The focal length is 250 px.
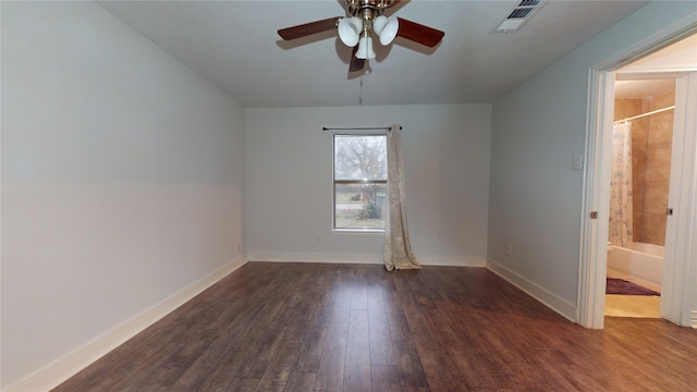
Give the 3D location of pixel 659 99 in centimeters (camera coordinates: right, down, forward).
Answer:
(418, -130, 338)

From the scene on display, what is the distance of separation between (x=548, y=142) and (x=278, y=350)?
9.73ft

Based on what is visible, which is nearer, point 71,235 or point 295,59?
point 71,235

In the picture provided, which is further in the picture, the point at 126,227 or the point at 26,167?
the point at 126,227

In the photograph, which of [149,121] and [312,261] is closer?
[149,121]

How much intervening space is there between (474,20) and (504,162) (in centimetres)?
197

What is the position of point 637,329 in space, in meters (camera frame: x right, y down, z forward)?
(2.26, 1.04, 1.97)

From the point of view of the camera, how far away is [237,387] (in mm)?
1410

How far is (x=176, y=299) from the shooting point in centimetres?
232

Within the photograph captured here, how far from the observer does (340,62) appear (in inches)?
92.4

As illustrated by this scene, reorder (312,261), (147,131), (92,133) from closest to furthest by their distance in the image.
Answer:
(92,133)
(147,131)
(312,261)

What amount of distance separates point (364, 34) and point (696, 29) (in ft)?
6.15

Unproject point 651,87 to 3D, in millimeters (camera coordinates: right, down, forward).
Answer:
(3880, -1386, 3213)

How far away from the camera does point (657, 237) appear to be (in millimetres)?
3289

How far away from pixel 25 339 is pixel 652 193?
6159mm

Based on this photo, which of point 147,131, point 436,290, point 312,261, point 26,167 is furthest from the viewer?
point 312,261

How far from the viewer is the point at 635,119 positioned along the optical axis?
137 inches

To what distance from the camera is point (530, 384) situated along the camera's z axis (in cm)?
143

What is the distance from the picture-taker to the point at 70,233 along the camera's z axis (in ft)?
4.87

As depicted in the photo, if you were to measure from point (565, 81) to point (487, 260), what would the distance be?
91.6 inches

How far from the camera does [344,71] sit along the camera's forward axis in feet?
8.26

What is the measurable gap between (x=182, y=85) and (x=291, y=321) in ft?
7.85

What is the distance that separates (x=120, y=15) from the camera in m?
1.73
